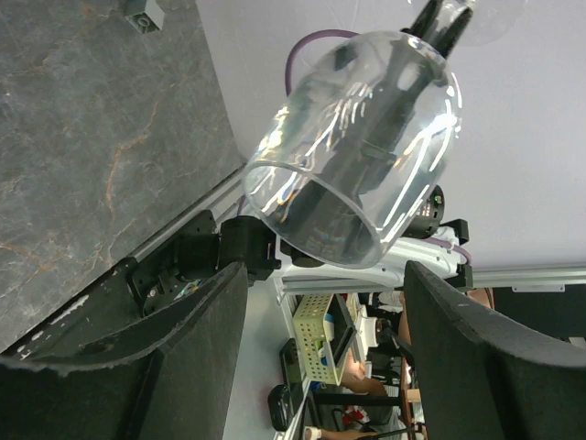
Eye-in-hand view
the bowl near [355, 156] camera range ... 14.7 centimetres
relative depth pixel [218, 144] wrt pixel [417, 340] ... 58.9 centimetres
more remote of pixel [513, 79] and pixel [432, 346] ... pixel [513, 79]
